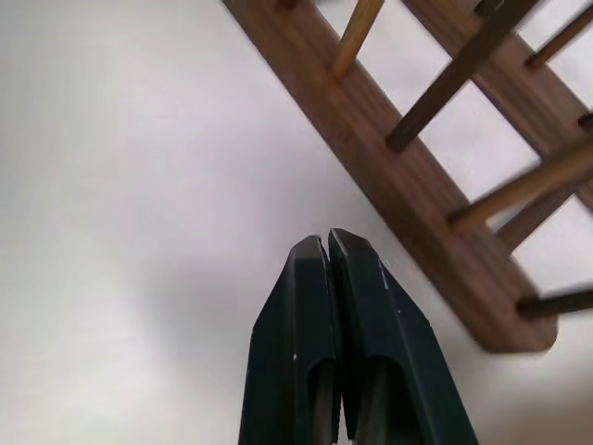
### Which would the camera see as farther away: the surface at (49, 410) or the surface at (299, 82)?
The surface at (299, 82).

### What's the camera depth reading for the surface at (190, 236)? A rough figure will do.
13 cm.

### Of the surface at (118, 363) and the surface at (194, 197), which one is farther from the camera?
The surface at (194, 197).

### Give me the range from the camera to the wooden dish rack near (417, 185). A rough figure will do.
14 cm.

